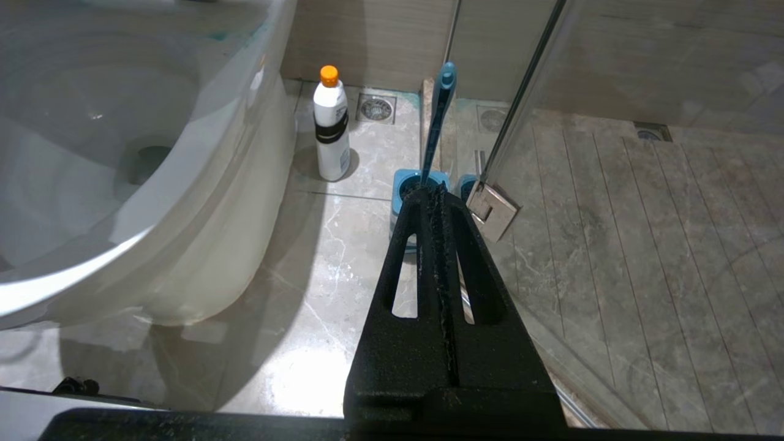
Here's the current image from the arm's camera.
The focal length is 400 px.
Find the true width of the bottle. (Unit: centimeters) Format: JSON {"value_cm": 6.8}
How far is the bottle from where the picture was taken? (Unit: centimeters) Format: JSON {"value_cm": 75.5}
